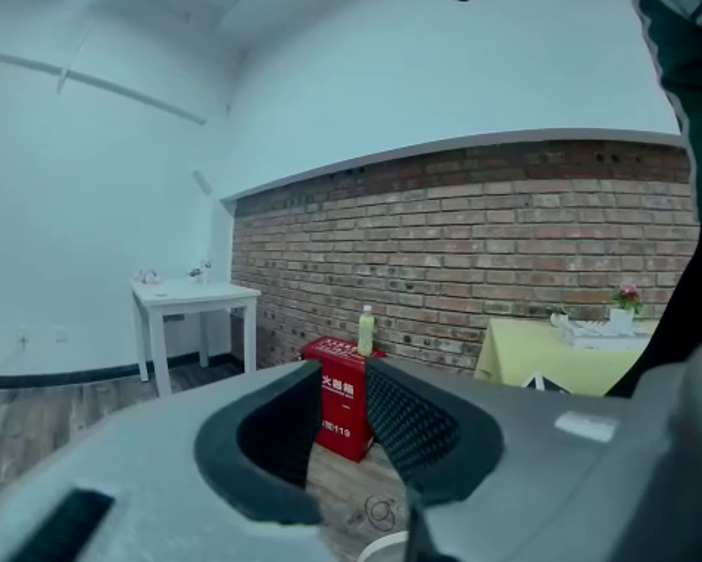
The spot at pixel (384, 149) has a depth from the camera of 83 centimetres.
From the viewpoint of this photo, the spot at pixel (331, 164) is 97 centimetres away.
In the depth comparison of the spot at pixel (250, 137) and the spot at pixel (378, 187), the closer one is the spot at pixel (378, 187).
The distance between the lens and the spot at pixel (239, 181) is 137 centimetres.
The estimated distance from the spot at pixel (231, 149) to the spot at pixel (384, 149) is 135 centimetres.
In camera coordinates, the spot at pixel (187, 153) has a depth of 131 centimetres.
